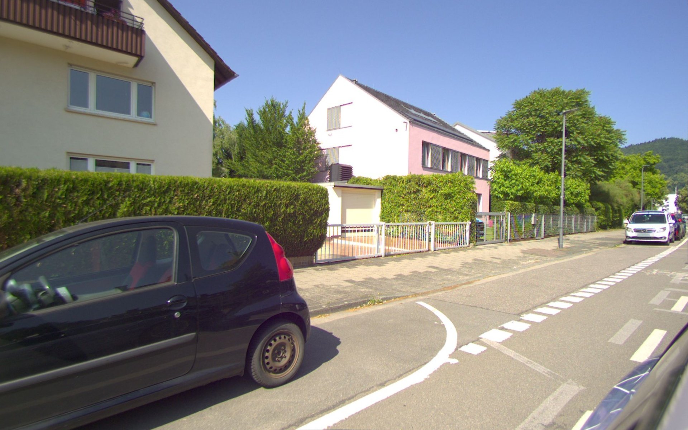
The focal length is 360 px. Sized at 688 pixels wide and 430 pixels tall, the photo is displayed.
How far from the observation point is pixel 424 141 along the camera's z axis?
23317mm

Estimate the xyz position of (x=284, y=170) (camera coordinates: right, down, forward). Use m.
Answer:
(-3.61, -2.55, 23.45)

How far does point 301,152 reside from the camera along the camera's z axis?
81.9 ft

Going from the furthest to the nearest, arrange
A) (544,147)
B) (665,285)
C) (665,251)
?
(544,147), (665,251), (665,285)

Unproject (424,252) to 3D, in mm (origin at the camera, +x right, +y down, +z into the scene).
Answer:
(2817, 1341, 11846)

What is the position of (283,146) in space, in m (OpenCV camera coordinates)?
(-3.98, -4.43, 25.29)

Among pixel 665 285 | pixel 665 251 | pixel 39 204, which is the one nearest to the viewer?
pixel 39 204

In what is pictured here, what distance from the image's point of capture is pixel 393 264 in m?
9.71

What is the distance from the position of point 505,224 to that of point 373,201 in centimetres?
662

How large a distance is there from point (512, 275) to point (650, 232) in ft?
48.6

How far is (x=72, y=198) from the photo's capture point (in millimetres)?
5507

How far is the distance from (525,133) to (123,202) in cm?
2954

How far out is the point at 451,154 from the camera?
84.7ft

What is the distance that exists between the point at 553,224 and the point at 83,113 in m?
23.1

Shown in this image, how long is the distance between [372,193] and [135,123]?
10519mm

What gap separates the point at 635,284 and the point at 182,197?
9373mm

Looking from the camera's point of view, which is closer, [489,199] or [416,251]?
[416,251]

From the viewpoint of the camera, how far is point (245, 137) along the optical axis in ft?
80.6

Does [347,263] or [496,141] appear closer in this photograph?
[347,263]

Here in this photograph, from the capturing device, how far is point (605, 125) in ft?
87.4

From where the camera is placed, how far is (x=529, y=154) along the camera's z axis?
105ft

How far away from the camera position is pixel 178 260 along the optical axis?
12.8ft

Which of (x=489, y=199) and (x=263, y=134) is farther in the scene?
(x=489, y=199)
